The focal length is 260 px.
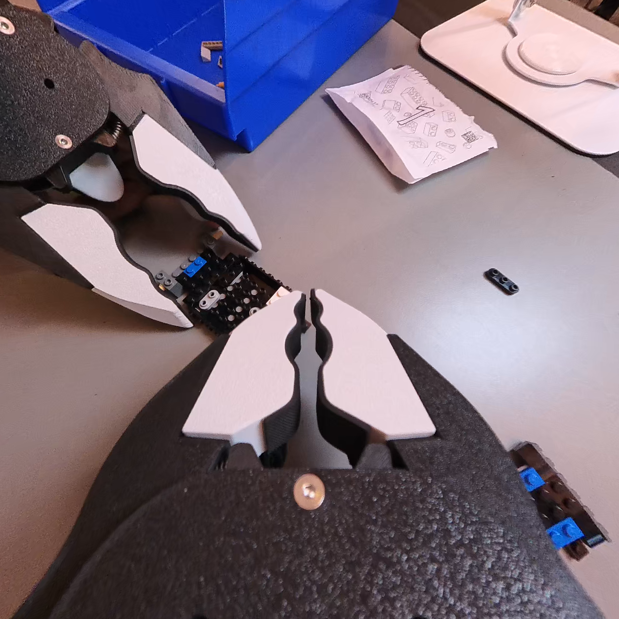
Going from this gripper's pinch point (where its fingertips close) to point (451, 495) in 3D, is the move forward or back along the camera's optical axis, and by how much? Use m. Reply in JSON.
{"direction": "back", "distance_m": 0.095}

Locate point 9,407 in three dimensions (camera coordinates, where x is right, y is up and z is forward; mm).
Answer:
(-186, -61, 161)

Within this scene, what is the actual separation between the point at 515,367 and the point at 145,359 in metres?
0.241

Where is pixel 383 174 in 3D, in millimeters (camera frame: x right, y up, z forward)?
(64, 117, 224)

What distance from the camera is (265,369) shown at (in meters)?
0.081

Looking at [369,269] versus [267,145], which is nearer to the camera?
[369,269]

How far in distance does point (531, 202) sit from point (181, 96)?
0.289m

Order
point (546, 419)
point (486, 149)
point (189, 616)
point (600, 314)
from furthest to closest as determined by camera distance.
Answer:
1. point (486, 149)
2. point (600, 314)
3. point (546, 419)
4. point (189, 616)

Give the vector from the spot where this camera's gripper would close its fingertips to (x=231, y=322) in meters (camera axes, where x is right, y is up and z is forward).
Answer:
(-0.052, -0.017, 0.029)

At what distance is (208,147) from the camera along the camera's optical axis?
0.776ft

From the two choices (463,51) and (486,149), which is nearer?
(486,149)

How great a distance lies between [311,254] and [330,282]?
27mm

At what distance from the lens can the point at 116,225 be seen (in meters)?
0.208

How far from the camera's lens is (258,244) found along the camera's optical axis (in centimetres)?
18.3

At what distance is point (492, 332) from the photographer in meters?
0.176

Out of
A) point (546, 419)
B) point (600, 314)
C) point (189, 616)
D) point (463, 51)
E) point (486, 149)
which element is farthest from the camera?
point (463, 51)

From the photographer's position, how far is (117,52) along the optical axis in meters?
0.200

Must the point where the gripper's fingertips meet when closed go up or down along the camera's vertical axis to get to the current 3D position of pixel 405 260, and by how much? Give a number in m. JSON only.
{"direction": "up", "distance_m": 0.028}

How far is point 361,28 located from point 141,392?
0.383 metres

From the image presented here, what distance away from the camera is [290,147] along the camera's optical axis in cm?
23.6

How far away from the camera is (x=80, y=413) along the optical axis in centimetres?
16.0

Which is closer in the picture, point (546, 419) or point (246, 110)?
point (546, 419)

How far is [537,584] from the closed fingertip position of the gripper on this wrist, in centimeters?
12.1

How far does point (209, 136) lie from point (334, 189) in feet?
0.427

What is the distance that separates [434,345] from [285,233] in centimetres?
13.5

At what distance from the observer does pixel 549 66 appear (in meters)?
0.255

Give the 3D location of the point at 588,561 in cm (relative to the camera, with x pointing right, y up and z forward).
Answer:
(14.3, -12.9, 13.3)
